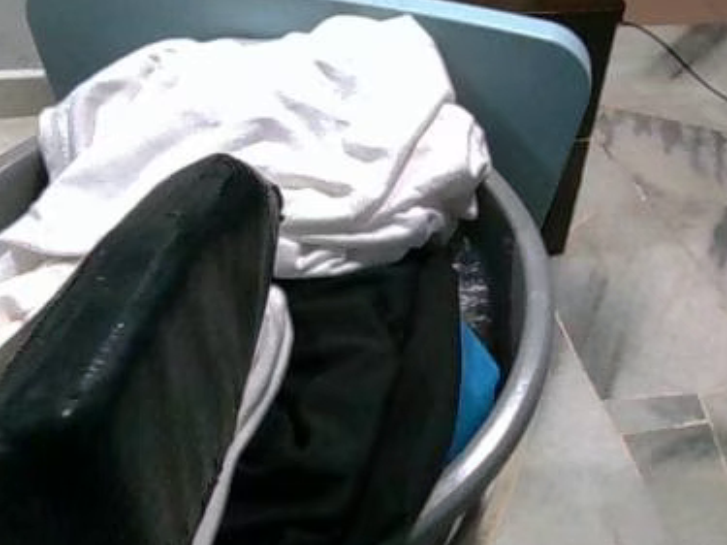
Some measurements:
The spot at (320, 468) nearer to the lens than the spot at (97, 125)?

yep

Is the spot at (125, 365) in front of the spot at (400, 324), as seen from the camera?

yep

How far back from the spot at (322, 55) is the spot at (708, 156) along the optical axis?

36.2 inches

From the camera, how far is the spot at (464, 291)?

17.4 inches

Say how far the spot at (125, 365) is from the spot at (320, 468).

10.4 inches

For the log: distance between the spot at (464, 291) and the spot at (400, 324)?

2.8 inches

